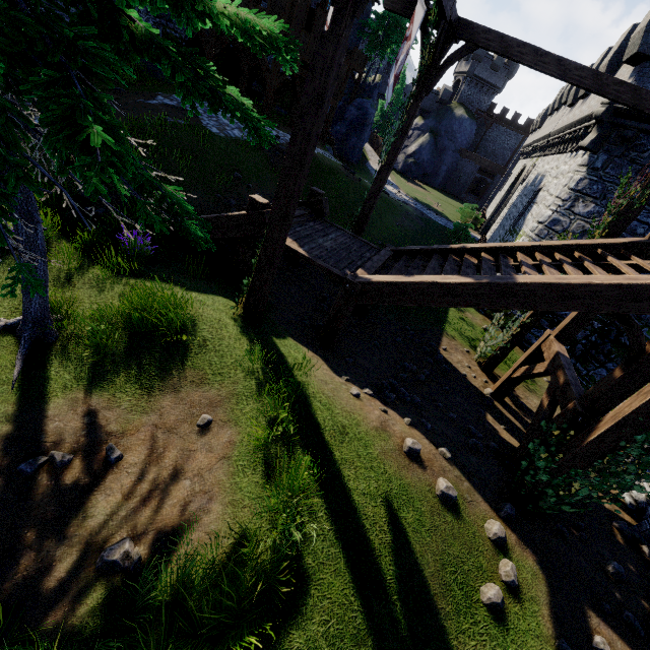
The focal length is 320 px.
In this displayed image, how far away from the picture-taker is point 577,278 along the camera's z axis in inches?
209

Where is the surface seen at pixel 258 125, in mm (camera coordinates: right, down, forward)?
(-736, -2207, 3594)

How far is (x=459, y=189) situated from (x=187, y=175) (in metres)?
48.4

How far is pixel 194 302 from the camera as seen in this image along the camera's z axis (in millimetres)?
6180

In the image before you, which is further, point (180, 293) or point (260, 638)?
point (180, 293)

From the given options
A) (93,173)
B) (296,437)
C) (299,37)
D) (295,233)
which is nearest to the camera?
(93,173)

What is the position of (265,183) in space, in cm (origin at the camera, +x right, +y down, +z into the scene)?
(-234, -558, 1280)

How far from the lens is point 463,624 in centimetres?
400

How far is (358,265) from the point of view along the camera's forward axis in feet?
25.9

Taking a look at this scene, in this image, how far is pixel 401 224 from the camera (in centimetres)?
2228

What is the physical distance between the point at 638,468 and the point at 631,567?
2.64 meters

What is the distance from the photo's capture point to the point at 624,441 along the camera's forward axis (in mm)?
4668

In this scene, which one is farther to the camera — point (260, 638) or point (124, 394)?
point (124, 394)

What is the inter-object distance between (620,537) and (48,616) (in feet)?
30.2

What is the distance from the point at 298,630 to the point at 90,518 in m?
2.58

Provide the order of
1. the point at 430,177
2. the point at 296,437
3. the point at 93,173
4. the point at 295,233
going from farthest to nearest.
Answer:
1. the point at 430,177
2. the point at 295,233
3. the point at 296,437
4. the point at 93,173

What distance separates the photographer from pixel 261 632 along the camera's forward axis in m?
3.19

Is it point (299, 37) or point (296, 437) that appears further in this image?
point (299, 37)

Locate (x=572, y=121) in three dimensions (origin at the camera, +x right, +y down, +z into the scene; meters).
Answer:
(12.02, -9.90, 15.80)

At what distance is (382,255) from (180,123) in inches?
355

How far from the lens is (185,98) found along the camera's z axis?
3.26 m

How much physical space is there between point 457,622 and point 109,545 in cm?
415

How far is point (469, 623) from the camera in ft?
13.2
